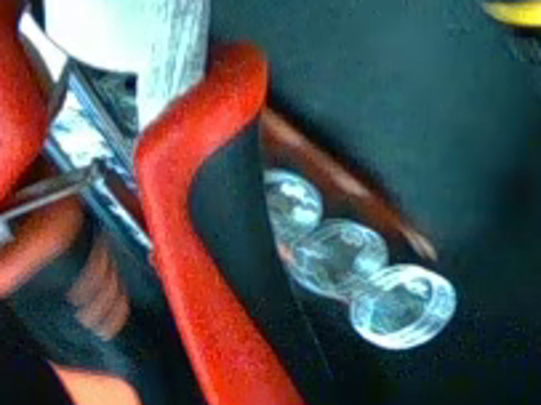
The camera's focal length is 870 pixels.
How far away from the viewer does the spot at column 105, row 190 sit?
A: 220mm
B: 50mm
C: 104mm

C: 104mm

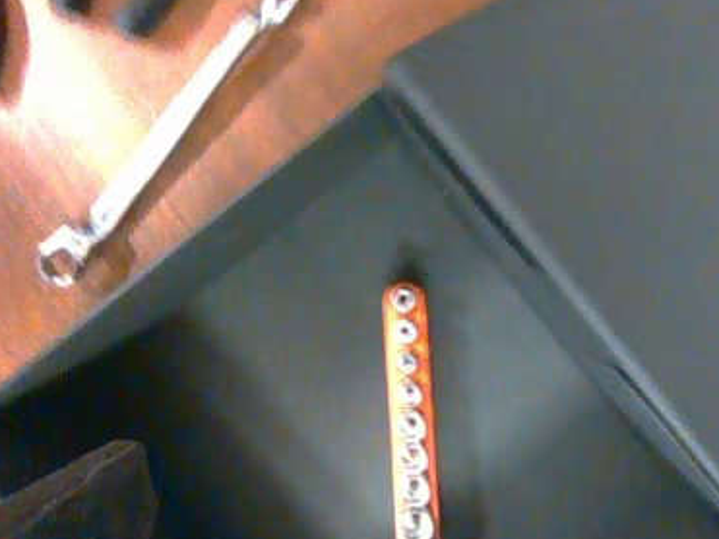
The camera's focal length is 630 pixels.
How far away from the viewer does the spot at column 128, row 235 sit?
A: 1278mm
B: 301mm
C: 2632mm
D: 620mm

B: 301mm

